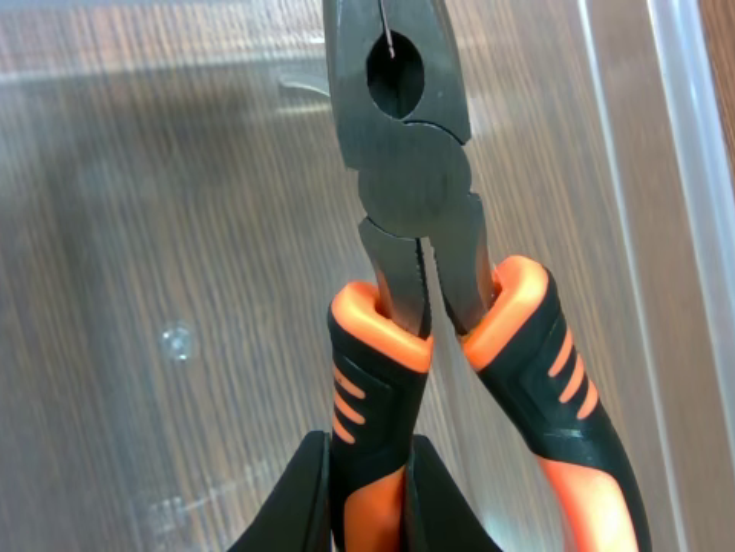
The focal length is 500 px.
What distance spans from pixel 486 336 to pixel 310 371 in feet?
0.308

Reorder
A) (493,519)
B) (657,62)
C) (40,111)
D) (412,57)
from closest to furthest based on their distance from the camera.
(412,57) → (40,111) → (493,519) → (657,62)

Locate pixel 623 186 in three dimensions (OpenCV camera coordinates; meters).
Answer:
(0.096, -0.033, 0.185)

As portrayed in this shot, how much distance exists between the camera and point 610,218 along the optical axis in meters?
0.183

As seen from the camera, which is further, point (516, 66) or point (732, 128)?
point (732, 128)

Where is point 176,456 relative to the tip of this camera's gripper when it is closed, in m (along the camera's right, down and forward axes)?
(-0.057, 0.019, 0.052)

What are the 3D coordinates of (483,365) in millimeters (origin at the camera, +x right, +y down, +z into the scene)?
(17, 13, 73)

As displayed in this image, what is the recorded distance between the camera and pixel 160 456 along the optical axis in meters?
0.146

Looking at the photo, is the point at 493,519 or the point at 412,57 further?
the point at 493,519

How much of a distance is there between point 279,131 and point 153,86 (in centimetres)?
3.9

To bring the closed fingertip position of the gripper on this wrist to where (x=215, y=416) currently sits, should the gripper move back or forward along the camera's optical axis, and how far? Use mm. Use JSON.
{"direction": "forward", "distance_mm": 55}

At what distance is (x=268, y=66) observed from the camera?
15.7cm

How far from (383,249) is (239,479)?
0.111 m

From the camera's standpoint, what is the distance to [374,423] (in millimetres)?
74

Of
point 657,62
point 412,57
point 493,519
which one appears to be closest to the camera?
point 412,57

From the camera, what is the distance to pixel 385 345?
0.072 meters

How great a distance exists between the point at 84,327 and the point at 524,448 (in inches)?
5.77

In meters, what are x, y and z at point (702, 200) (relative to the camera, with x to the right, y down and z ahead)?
(0.130, -0.030, 0.192)

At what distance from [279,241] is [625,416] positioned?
14.0 centimetres

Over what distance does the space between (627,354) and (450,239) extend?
0.144 m

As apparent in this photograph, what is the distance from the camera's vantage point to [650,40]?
0.621 feet

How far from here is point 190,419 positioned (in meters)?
0.148

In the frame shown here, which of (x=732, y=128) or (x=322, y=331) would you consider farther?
(x=732, y=128)

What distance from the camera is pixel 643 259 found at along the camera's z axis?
185 mm

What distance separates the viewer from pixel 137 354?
146 millimetres

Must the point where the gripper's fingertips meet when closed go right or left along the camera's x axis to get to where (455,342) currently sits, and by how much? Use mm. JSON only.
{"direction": "right", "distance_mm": 30}

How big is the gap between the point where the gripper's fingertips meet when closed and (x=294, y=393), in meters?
0.065
